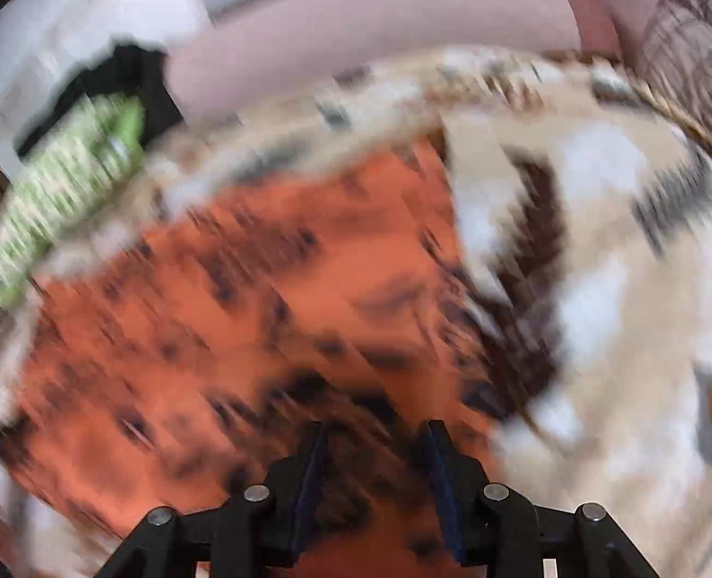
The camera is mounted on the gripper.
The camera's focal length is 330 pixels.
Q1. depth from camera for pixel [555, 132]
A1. 229 mm.

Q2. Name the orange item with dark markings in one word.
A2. Cloth

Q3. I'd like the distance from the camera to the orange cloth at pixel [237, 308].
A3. 167 mm.

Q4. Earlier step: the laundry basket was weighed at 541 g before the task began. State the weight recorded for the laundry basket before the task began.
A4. 541 g

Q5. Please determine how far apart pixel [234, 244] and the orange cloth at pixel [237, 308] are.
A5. 60 mm.

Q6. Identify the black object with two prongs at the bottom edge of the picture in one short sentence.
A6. It is a gripper with two fingers.

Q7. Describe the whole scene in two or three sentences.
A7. A blurry view from a gripper camera shows a patterned orange cloth with dark markings lying on a cream, white and brown blanket with leaf-like designs. A green and white patterned cloth and something black lie at the left, and a rounded pink object runs along the top. Two black gripper fingers reach in from the bottom edge.

